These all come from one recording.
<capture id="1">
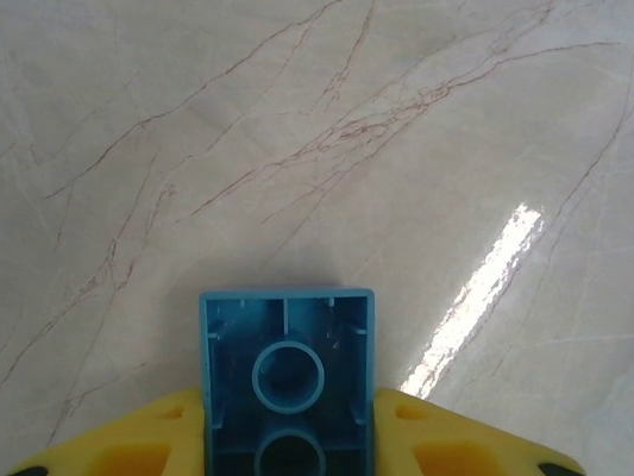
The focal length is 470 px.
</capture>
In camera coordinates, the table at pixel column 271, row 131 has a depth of 10.8 centimetres.
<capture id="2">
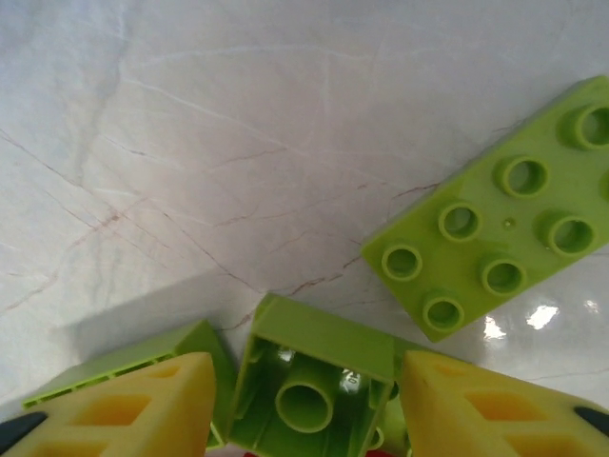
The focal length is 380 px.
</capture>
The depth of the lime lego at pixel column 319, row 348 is 8.5 centimetres.
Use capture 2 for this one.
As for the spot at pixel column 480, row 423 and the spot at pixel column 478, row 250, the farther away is the spot at pixel column 478, row 250.
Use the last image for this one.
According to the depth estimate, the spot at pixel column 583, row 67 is 8.3 centimetres from the camera.
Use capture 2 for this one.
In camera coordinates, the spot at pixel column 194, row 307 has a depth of 12.2 centimetres.
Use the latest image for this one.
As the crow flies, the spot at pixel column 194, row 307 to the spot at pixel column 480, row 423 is 8.9 centimetres.
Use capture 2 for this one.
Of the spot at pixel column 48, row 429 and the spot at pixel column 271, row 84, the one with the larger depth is the spot at pixel column 271, row 84.
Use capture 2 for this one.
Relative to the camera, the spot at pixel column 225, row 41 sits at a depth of 10.0 centimetres.
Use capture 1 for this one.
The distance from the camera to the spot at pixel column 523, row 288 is 11.3 centimetres.
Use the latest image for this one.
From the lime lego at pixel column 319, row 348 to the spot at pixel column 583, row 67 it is 8.7 centimetres.
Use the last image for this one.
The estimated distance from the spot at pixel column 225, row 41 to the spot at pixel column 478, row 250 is 8.4 centimetres.
